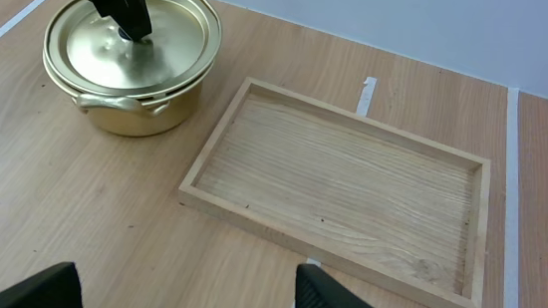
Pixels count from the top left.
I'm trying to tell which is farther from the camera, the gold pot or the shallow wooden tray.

The shallow wooden tray

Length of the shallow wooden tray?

Approximately 10.2 inches

